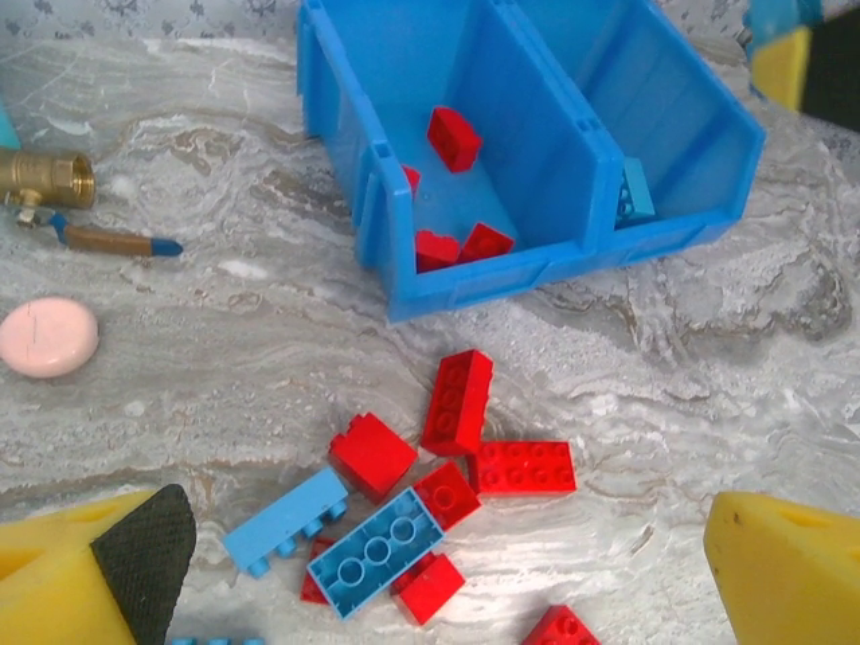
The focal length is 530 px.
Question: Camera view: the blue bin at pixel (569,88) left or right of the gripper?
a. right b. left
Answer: a

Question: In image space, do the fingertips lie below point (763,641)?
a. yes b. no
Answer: b

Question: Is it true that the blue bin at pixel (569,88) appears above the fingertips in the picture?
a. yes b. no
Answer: a

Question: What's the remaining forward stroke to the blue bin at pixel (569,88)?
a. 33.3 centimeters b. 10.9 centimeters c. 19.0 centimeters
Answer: a

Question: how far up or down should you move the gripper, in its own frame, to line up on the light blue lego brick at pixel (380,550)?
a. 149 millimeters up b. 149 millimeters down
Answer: b

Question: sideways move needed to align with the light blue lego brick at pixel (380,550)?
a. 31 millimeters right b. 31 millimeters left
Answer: b

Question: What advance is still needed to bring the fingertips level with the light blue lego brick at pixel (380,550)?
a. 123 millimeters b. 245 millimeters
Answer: a

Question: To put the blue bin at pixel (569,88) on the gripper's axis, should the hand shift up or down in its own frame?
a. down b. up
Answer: b

